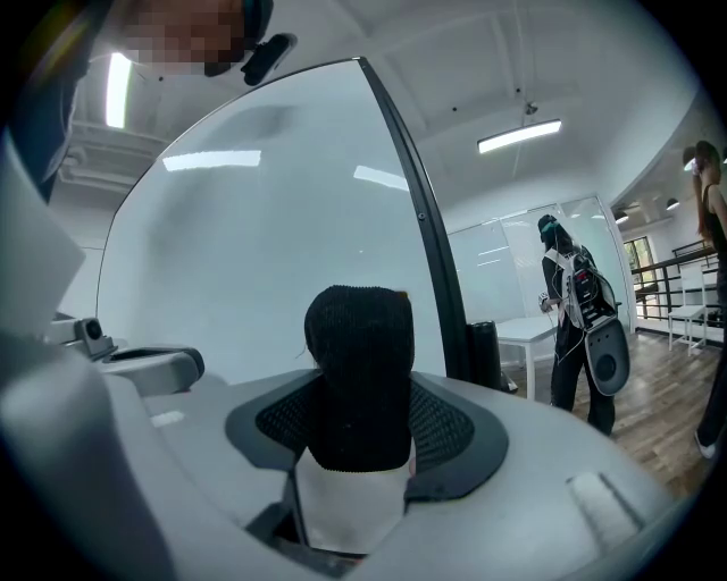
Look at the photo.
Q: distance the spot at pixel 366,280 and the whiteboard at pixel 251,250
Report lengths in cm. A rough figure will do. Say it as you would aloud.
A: Twelve centimetres
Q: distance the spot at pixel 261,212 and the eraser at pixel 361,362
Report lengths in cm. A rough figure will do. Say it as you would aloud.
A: Eighteen centimetres
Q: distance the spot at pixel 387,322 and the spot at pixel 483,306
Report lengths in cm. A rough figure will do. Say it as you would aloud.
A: Three hundred nineteen centimetres
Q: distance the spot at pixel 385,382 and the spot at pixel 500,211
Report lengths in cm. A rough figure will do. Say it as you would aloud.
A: Three hundred seventy-three centimetres
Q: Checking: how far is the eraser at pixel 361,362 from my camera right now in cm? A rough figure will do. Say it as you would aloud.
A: Nine centimetres
